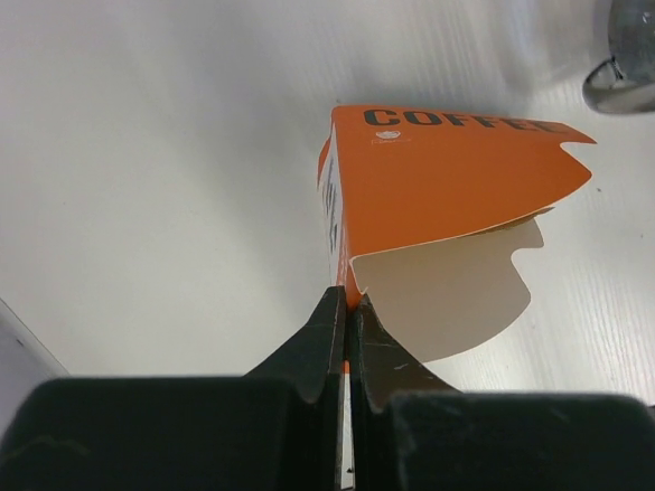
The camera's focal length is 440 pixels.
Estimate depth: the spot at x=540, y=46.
Close to 24.6 centimetres.
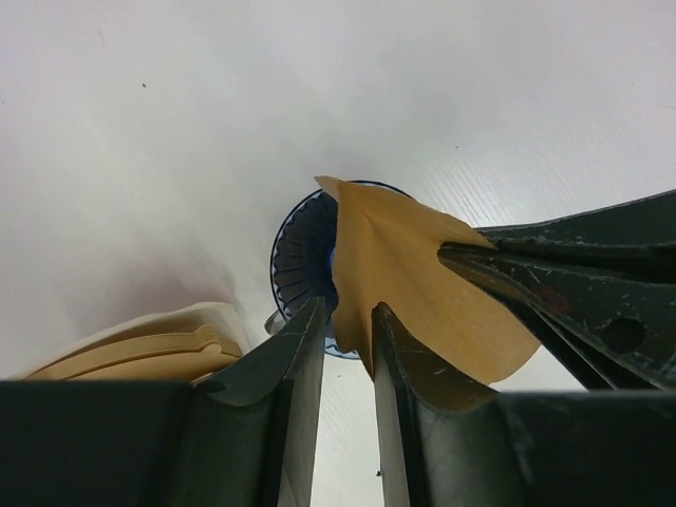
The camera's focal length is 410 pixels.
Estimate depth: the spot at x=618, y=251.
Close to 9.3 centimetres.
